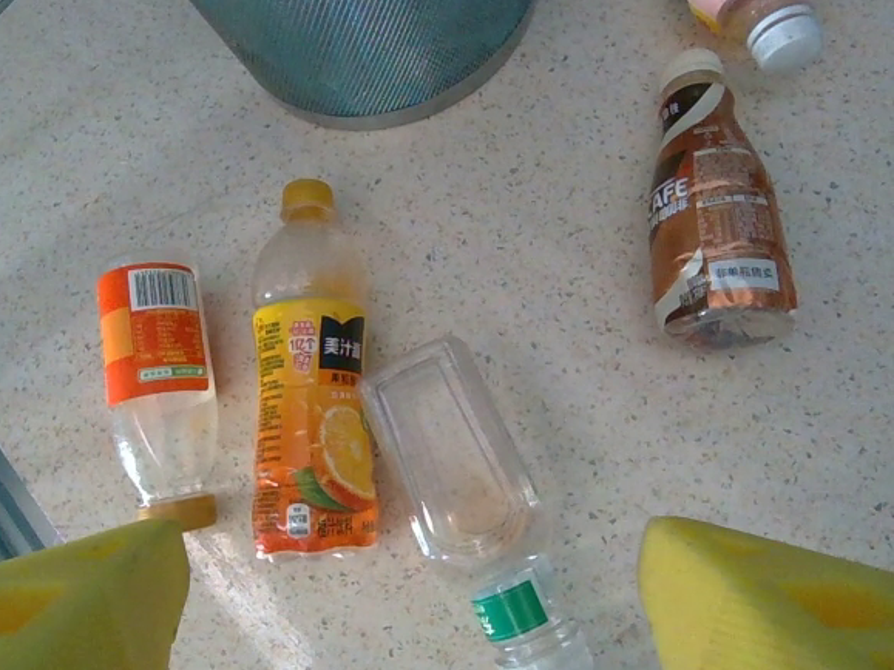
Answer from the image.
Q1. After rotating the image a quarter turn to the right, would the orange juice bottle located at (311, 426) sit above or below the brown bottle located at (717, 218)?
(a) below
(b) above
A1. (b) above

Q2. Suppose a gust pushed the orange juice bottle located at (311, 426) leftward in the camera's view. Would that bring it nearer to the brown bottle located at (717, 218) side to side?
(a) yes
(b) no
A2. (b) no

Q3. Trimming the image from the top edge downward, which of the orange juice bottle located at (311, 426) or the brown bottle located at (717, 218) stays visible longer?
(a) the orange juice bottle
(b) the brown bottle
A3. (a) the orange juice bottle

